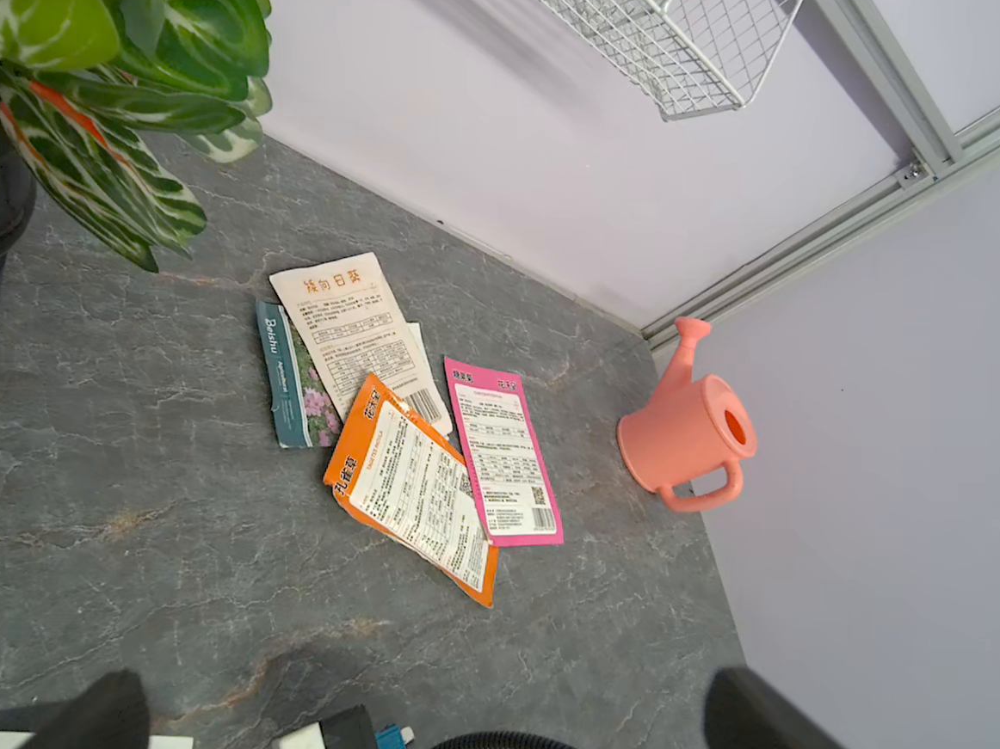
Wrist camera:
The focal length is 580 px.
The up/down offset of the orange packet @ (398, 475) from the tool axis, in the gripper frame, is 7.3 inches down.
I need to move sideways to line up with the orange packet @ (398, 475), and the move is 0.5 inches left.
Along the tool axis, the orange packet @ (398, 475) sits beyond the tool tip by 12.4 inches.
